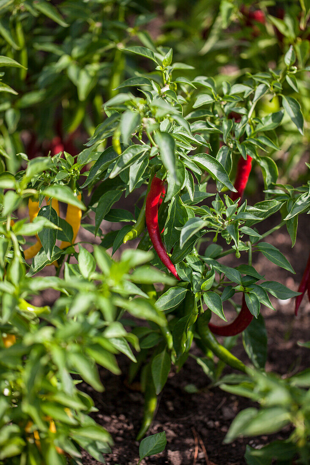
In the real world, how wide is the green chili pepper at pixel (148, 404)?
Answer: The width across the green chili pepper at pixel (148, 404) works out to 0.6 inches.
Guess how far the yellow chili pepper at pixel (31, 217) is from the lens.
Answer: From where the picture was taken, the yellow chili pepper at pixel (31, 217) is about 25.9 inches away.
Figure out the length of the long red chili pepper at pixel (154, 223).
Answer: The estimate for the length of the long red chili pepper at pixel (154, 223) is 4.2 inches.
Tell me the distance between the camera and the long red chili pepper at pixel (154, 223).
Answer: Measured from the camera, the long red chili pepper at pixel (154, 223) is 23.8 inches away.
